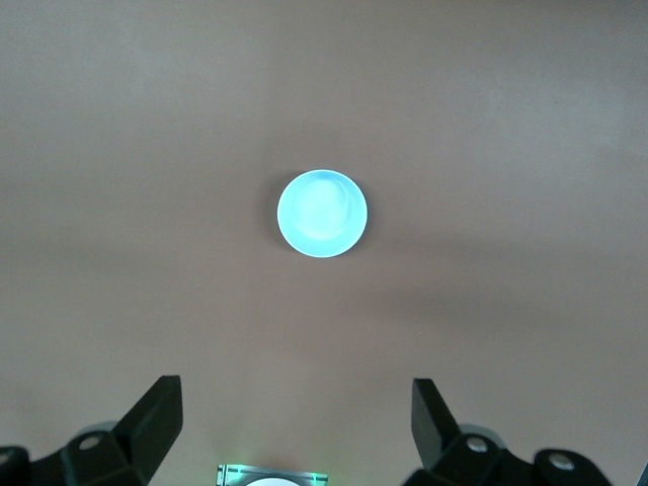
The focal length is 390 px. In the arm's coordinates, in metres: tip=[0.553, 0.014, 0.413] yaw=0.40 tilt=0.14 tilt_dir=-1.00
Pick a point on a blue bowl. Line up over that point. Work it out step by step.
Blue bowl: pixel (322, 205)
Going straight down, the gripper lands at: (308, 215)
Offset right in the picture ≈ 0.019 m
Offset up in the picture ≈ 0.014 m
Picture right, in the arm's axes = (cos(yaw), sin(yaw)) = (cos(0.40), sin(0.40)) = (0.921, 0.389)
Picture up, in the arm's axes = (-sin(yaw), cos(yaw)) = (-0.389, 0.921)
Move = offset right × picture right + offset up × picture up = 0.019 × (0.921, 0.389) + 0.014 × (-0.389, 0.921) = (0.012, 0.020) m
New position = tip + move = (0.553, 0.014) + (0.012, 0.020) = (0.565, 0.034) m
Length of the move = √(0.012² + 0.020²) = 0.023 m
Lined up already (within 0.02 m)? 0.023 ≥ 0.02, so no
